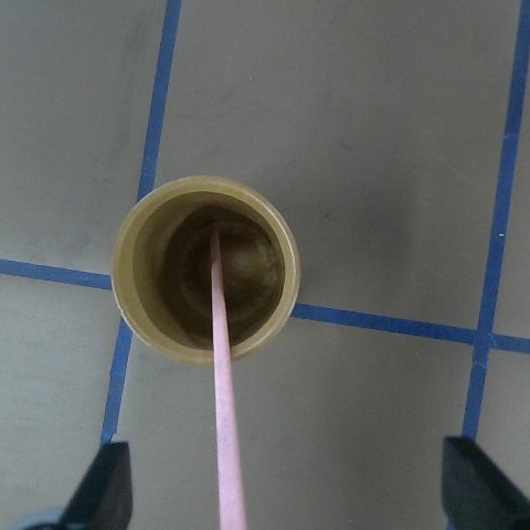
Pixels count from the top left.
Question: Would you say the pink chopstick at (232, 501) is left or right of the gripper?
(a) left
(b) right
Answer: a

